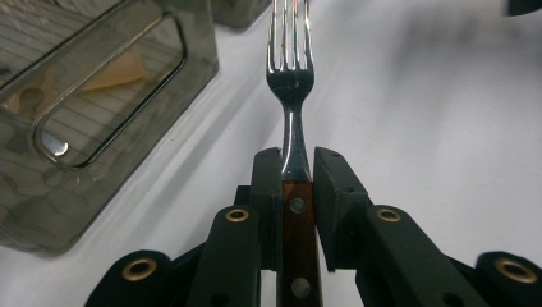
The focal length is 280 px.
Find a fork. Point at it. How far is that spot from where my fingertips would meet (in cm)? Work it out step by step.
Where the fingertips would meet: at (294, 171), depth ≈ 11.4 cm
Fork: at (290, 78), depth ≈ 12.3 cm
Ahead = object depth − fingertip depth = 12.3 − 11.4 = 0.9 cm
Right of the fingertips ≈ -0.1 cm
Down from the fingertips ≈ -4.0 cm
Straight-line distance = √(ahead² + right² + down²) = √(0.9² + (-0.1)² + (-4.0)²) = 4.1 cm
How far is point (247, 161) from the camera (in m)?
0.161
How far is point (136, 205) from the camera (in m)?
0.144
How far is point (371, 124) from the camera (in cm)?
17.9
